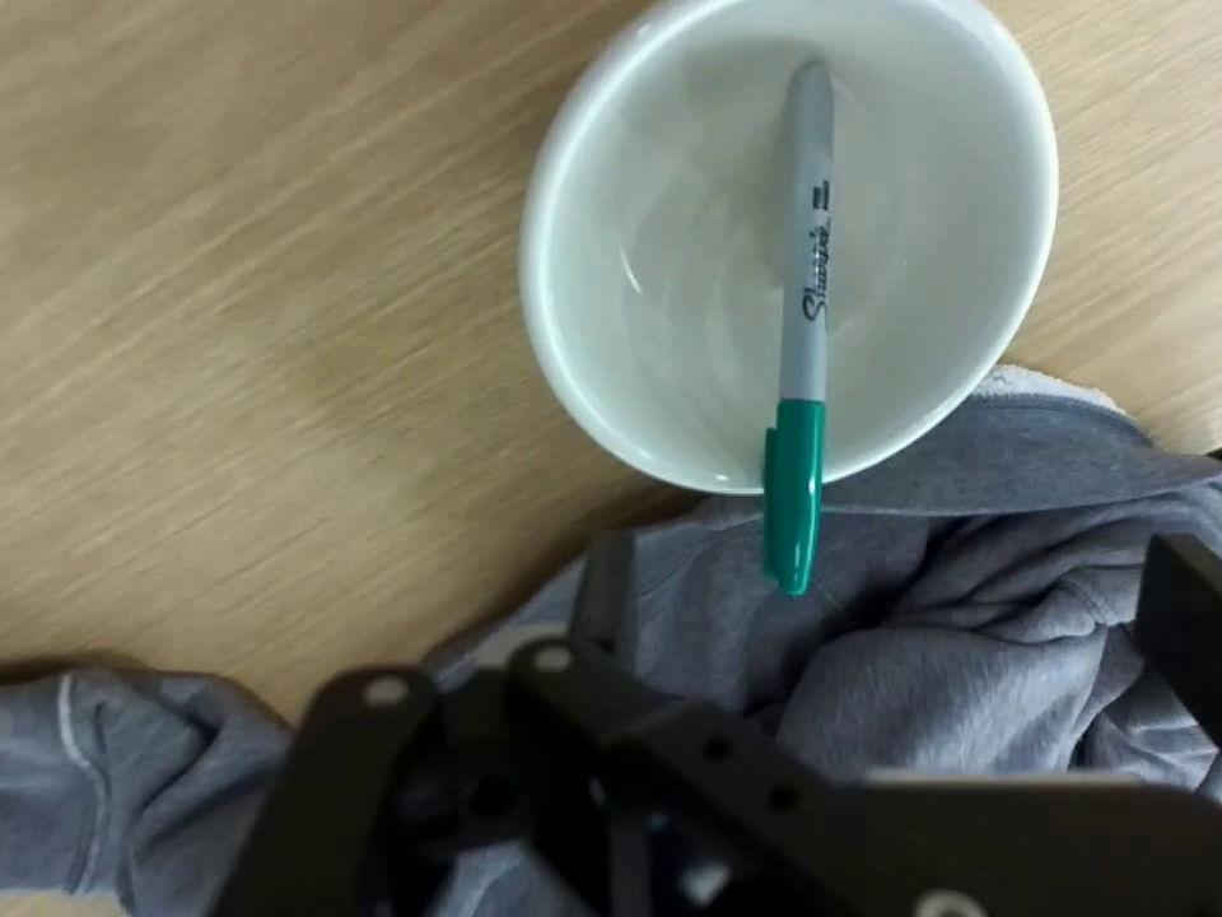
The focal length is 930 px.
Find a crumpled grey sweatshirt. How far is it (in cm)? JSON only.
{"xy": [956, 638], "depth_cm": 31.7}
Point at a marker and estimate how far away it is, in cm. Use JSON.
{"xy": [803, 305], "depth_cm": 23.7}
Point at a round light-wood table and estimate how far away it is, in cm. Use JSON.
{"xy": [208, 320], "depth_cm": 24.9}
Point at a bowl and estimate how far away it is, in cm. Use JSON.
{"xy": [665, 254], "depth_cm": 26.6}
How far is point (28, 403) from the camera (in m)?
0.248
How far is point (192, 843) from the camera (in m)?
0.290
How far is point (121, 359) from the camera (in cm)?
24.9
